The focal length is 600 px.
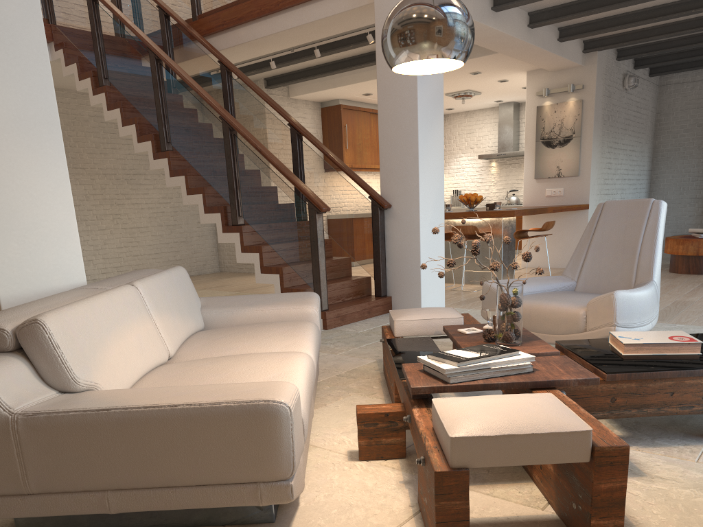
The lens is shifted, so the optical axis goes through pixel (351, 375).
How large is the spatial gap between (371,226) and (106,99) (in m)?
3.33

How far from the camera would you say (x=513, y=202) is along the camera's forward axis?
11.5 metres

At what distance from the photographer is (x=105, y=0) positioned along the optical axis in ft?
20.3

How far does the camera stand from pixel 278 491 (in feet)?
5.76

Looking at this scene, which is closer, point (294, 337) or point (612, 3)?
point (294, 337)

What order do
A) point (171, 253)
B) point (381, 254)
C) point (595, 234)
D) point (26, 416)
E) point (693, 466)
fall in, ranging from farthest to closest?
point (171, 253)
point (381, 254)
point (595, 234)
point (693, 466)
point (26, 416)

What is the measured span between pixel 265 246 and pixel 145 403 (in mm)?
4094

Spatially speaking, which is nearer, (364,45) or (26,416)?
(26,416)

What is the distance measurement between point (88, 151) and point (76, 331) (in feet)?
26.8

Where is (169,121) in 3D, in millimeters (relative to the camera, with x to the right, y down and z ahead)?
(-1842, -2560, 6047)

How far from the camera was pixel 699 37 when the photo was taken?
800 centimetres

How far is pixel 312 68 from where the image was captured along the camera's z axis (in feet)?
28.7

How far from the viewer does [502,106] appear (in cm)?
1144

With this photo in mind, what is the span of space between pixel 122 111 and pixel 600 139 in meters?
6.42

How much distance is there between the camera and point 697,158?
10427 mm

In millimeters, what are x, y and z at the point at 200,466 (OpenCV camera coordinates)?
(-438, 266, 1730)

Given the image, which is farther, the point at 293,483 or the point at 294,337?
the point at 294,337

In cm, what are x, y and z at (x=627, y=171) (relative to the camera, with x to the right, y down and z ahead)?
(451, -333, 978)

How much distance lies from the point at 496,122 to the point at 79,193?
787cm

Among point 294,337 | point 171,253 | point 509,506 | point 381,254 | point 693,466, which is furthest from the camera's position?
point 171,253

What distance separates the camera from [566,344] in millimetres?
2917

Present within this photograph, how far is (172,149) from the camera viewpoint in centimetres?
618

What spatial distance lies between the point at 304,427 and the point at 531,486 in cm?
88
